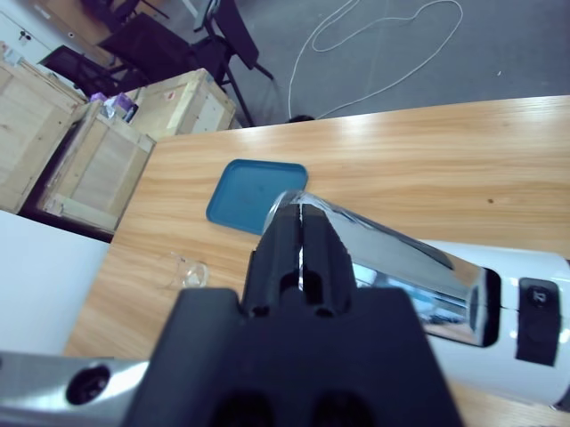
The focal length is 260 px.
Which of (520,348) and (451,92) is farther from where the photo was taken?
(451,92)

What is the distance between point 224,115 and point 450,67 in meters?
1.24

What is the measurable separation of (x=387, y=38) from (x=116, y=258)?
189.0 centimetres

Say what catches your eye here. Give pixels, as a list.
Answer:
- chrome lever [401,258]

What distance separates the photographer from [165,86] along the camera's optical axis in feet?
5.22

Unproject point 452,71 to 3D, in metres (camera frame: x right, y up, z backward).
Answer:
(0.827, 0.796, -1.346)

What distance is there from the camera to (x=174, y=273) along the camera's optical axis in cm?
61.7

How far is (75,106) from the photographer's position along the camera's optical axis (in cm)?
94.2

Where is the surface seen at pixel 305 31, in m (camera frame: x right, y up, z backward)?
(0.101, 1.519, -2.051)

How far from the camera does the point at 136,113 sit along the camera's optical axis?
1.64 m

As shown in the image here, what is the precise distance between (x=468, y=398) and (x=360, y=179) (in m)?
0.36

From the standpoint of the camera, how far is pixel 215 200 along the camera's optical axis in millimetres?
642

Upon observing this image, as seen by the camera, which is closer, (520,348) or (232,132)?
(520,348)

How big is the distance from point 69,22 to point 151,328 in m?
4.01

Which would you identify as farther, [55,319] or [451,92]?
[451,92]

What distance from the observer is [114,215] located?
40.55 inches

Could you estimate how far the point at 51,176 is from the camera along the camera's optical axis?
92.1 centimetres

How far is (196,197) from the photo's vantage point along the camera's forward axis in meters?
0.68
